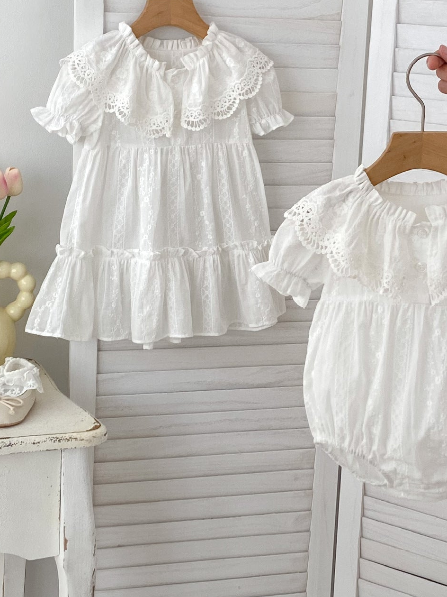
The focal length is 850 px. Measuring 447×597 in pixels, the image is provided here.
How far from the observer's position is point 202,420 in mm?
1721

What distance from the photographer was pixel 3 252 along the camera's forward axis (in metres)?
1.72

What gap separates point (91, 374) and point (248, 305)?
0.33 meters

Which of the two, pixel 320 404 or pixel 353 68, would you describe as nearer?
pixel 320 404

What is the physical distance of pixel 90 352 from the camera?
5.32 ft

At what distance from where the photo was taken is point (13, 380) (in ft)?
4.63

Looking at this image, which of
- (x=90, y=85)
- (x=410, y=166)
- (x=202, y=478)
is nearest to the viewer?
(x=410, y=166)

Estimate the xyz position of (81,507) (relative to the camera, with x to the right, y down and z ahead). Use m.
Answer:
(-0.23, 0.34, 1.42)

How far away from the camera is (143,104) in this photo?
1500 mm

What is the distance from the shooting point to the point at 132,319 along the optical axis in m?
1.53

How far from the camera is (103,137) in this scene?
1.52 m

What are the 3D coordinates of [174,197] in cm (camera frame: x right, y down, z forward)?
(-9, -18, 154)

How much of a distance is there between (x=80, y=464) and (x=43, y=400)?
16 centimetres

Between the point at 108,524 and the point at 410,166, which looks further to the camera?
the point at 108,524

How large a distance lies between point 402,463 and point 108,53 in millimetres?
848

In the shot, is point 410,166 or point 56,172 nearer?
point 410,166

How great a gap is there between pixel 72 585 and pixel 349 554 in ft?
1.95

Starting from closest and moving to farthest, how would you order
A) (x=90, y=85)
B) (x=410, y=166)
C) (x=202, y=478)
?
(x=410, y=166) < (x=90, y=85) < (x=202, y=478)

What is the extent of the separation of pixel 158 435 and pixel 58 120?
2.10 ft

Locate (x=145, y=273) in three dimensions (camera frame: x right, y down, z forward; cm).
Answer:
(-14, -4, 151)

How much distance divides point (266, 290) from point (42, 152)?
0.53 meters

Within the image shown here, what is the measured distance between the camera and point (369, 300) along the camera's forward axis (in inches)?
47.2

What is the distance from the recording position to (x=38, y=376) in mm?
1418
